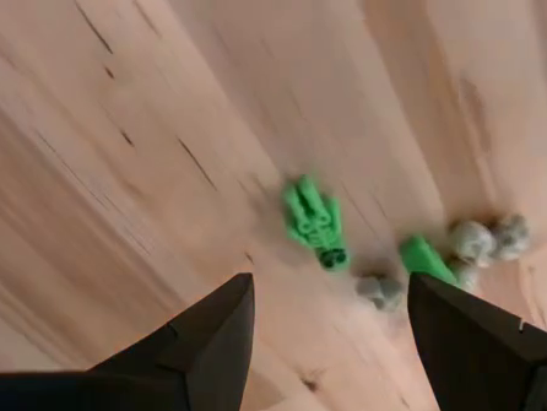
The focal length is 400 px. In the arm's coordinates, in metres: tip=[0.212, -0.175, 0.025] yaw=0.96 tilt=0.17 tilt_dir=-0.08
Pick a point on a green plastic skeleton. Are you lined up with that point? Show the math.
Green plastic skeleton: at (312, 209)
Spot straight below the gripper: (324, 235)
Offset right in the picture ≈ -0.004 m
Offset up in the picture ≈ 0.008 m
Picture right, in the arm's axes = (cos(yaw), sin(yaw)) = (cos(0.96), sin(0.96)) = (0.574, 0.819)
Picture up, in the arm's axes = (-sin(yaw), cos(yaw)) = (-0.819, 0.574)
Move = offset right × picture right + offset up × picture up = -0.004 × (0.574, 0.819) + 0.008 × (-0.819, 0.574) = (-0.009, 0.001) m
Target = tip + move = (0.212, -0.175) + (-0.009, 0.001) = (0.203, -0.174) m
Length of the move = √((-0.009)² + 0.001²) = 0.009 m
Lined up (within 0.02 m)? 0.009 < 0.02, so yes
